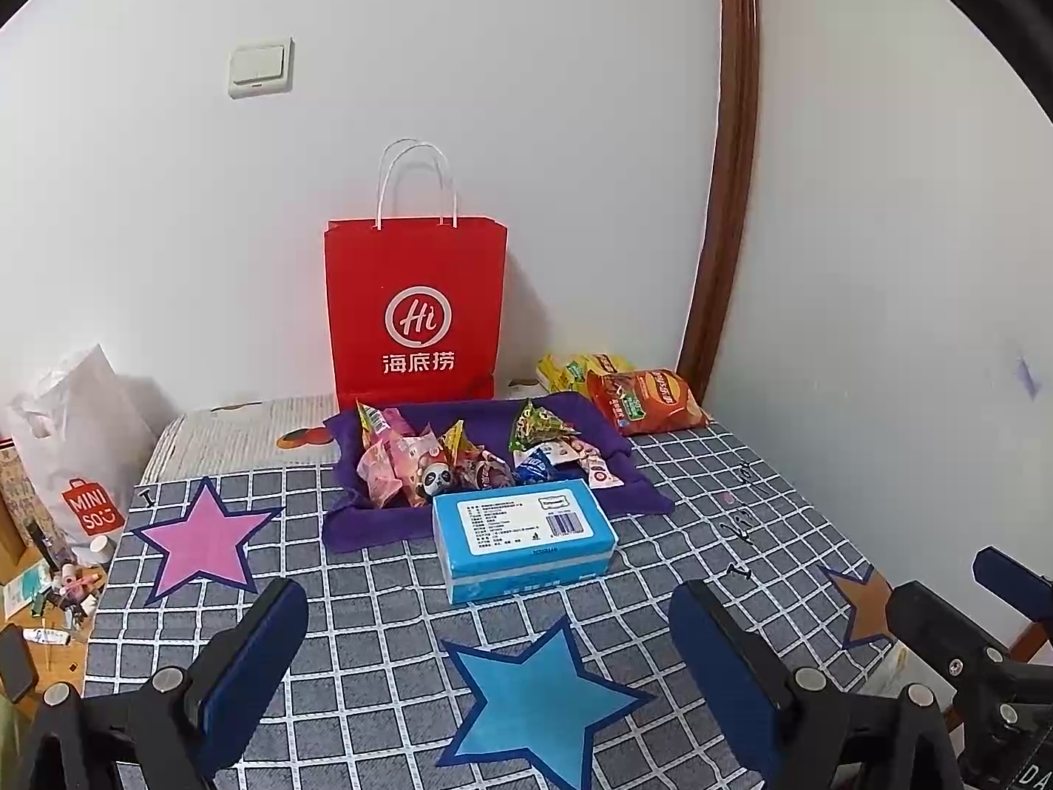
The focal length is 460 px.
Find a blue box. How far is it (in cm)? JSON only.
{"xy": [518, 537], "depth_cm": 39.4}
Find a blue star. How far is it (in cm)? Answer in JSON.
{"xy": [539, 707], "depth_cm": 31.4}
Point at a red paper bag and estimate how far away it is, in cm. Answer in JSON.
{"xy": [415, 290], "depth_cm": 53.5}
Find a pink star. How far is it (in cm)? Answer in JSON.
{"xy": [202, 544], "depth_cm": 41.5}
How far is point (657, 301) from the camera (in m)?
0.808
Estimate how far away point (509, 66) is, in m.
0.484
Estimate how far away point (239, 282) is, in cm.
55.3
